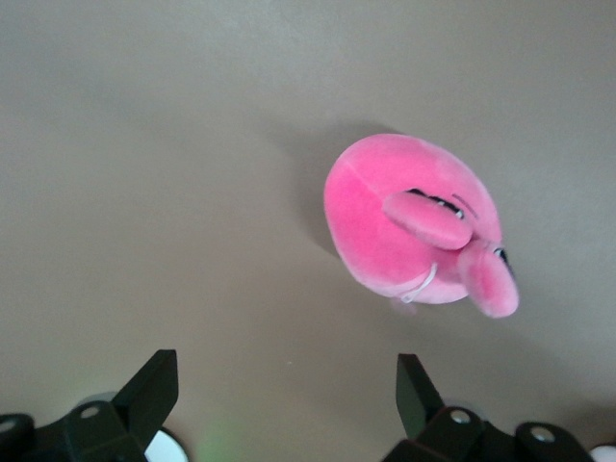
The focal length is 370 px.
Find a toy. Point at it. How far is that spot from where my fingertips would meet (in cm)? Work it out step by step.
Where the fingertips would meet: pixel (287, 376), depth: about 16.4 cm
Toy: pixel (414, 223), depth: about 24.7 cm
Ahead = object depth - fingertip depth = 24.7 - 16.4 = 8.3 cm
Right of the fingertips: about 7.9 cm
Down from the fingertips: about -7.0 cm
Total distance = sqrt(ahead^2 + right^2 + down^2) = sqrt(8.3^2 + 7.9^2 + (-7.0)^2) = 13.4 cm
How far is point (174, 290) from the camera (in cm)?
48.9
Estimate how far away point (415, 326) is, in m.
0.47
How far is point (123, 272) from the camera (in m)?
0.49
